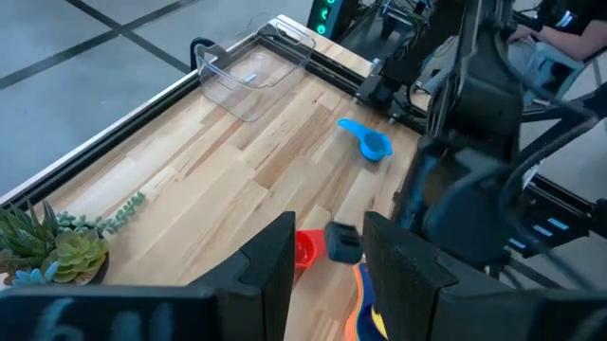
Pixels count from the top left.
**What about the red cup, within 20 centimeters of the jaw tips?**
No.

